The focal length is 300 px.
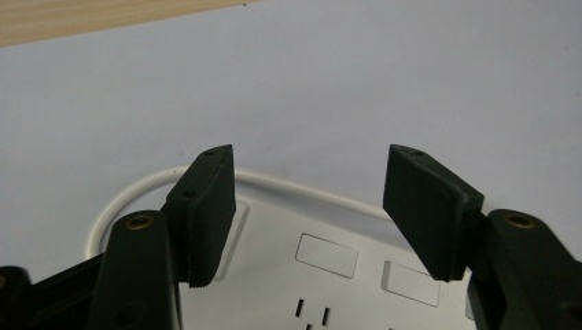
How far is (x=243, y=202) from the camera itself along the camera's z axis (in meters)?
0.150

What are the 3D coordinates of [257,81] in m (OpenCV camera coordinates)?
(-0.023, -0.058, 0.209)

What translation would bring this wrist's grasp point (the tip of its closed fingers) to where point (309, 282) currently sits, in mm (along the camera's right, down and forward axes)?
(-1, 49, 27)

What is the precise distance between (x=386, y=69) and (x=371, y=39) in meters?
0.031

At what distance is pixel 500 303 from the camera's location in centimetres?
6.5

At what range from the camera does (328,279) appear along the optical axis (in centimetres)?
14.0

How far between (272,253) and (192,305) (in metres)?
0.041

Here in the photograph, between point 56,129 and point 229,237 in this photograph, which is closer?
point 229,237

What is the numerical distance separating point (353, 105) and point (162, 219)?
0.542 feet

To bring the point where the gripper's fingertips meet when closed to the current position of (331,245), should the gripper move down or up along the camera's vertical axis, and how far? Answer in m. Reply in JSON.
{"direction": "down", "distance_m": 0.033}

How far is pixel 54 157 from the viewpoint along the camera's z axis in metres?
0.172

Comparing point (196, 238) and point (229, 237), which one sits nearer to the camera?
point (196, 238)

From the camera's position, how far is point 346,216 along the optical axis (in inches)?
6.66

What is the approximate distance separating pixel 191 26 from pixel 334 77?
0.114 meters

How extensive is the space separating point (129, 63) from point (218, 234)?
0.558 ft

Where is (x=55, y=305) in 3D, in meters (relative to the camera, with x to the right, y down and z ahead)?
(-0.052, 0.031, 0.065)

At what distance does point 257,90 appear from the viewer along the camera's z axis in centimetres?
20.6

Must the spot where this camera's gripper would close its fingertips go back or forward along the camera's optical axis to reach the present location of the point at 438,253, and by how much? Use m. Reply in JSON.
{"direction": "back", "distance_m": 0.031}

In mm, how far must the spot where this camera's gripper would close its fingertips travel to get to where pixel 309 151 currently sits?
81

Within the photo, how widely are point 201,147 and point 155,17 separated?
14.0cm

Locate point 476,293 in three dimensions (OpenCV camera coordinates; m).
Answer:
(0.045, 0.031, 0.071)

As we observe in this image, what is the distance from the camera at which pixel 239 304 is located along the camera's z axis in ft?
0.435

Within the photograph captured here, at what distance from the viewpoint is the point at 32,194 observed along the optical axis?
0.163 meters

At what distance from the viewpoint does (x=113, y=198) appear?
16.7cm

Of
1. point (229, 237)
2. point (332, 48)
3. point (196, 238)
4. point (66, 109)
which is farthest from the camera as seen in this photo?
point (332, 48)

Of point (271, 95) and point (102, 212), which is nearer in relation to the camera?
point (102, 212)

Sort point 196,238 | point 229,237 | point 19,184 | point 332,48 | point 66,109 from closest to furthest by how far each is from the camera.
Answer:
1. point 196,238
2. point 229,237
3. point 19,184
4. point 66,109
5. point 332,48
